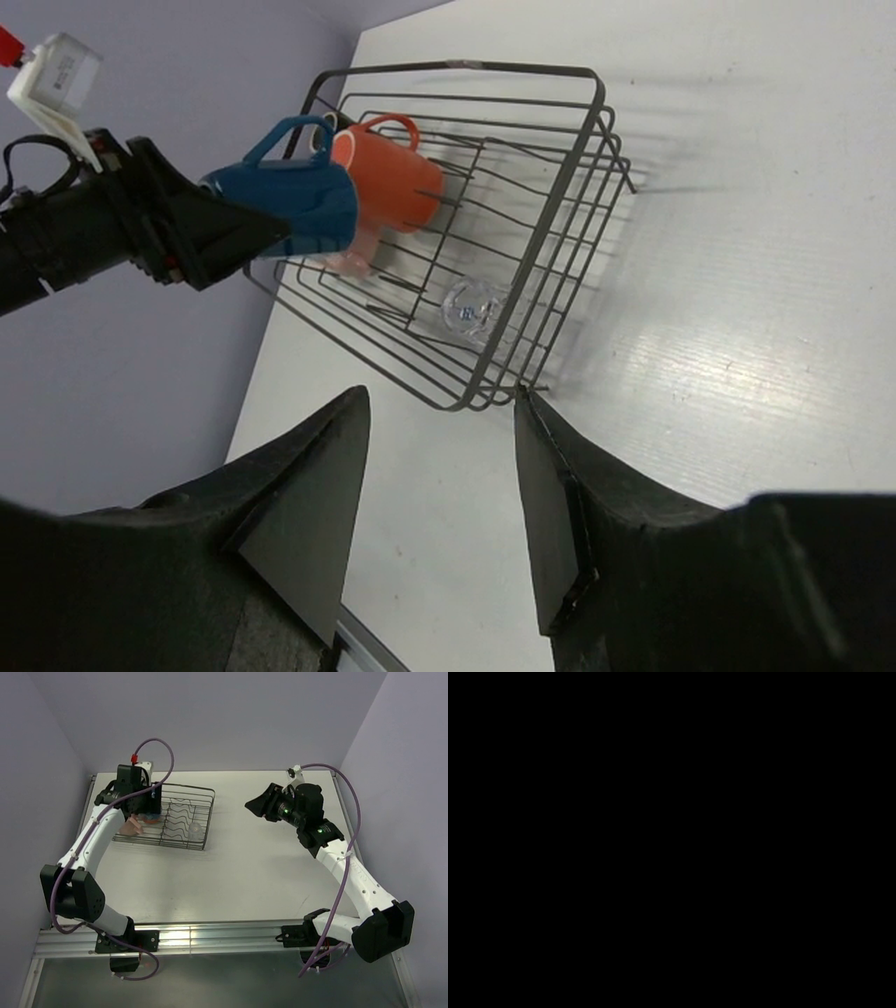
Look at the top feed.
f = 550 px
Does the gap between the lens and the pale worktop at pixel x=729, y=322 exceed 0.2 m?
Yes.
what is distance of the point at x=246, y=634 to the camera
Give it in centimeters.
Roughly 6.9 cm.
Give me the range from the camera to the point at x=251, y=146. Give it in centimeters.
78.4 cm or so.
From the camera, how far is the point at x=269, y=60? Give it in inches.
That's 30.7 in.
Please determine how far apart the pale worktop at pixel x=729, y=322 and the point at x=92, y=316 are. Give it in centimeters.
About 71.8 cm apart.
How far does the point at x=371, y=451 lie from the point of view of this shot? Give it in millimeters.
Approximately 587 mm.
